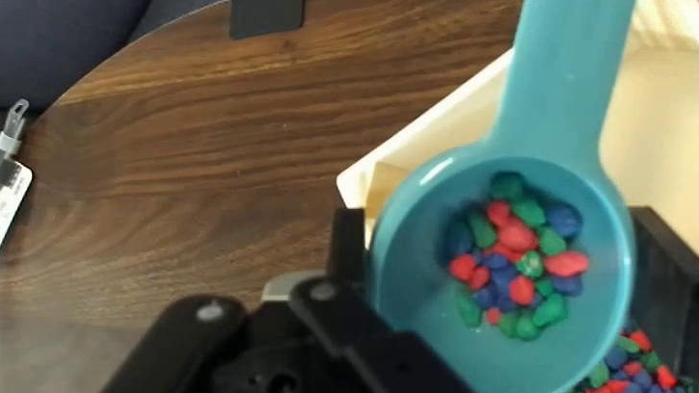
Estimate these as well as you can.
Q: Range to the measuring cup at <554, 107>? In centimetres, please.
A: I'd say 15.0 cm.
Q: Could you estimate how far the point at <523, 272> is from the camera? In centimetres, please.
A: Maybe 16.4 cm.
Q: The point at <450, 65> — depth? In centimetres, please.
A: I'd say 31.5 cm.
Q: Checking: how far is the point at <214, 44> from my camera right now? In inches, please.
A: Roughly 16.0 in from the viewpoint.
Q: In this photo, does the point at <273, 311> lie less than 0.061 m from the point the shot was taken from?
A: no
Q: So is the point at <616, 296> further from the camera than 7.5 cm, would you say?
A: yes
